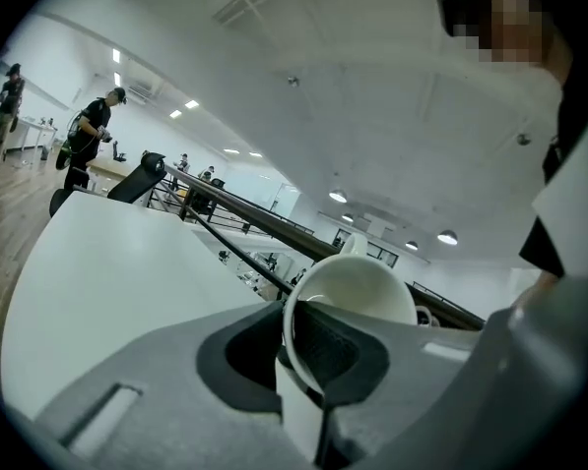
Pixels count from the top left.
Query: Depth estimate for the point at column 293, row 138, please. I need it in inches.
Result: approximately 109.5 in
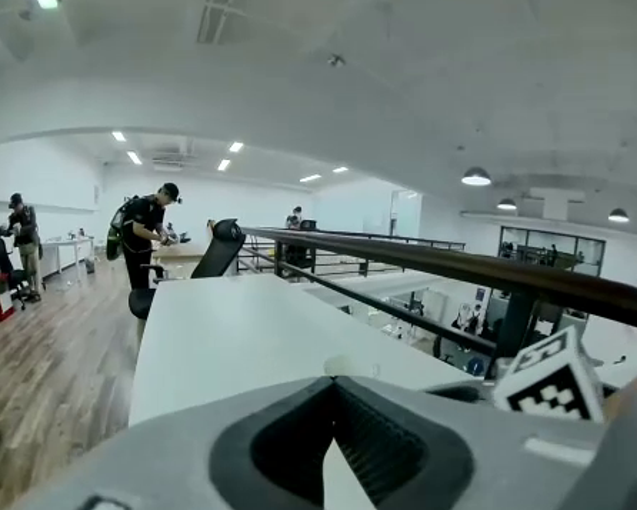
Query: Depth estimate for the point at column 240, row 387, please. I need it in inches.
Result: approximately 12.5 in
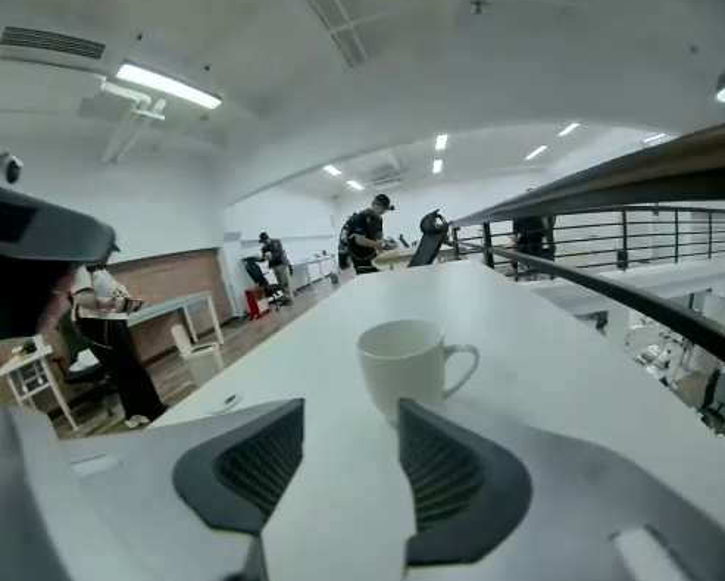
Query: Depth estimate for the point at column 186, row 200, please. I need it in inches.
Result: approximately 90.6 in
